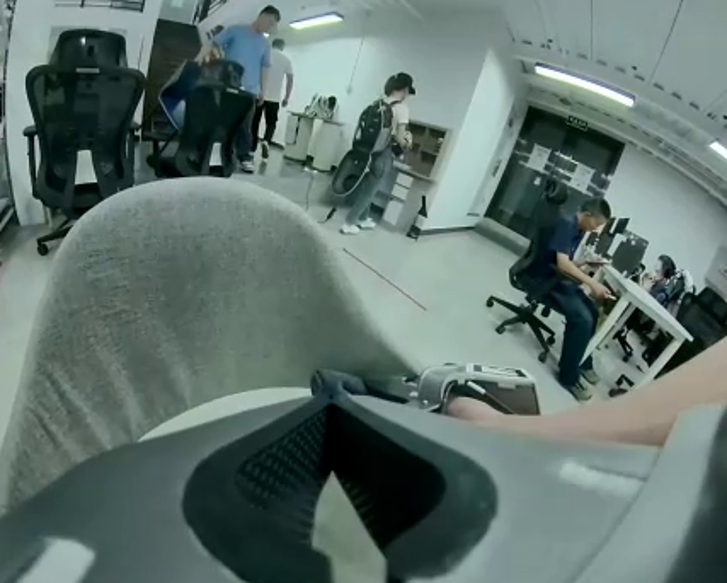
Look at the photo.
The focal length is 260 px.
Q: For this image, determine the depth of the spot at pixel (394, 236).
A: 279.0 cm.
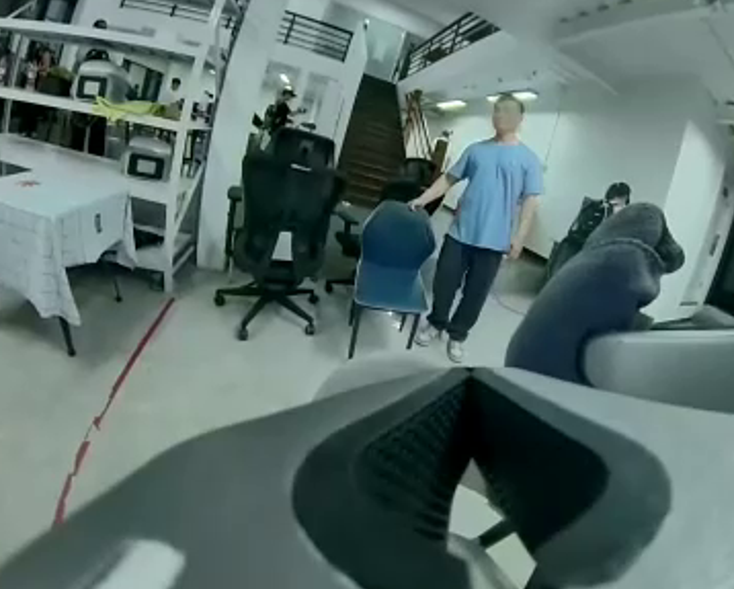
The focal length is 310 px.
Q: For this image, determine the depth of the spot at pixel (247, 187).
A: 148.1 cm.
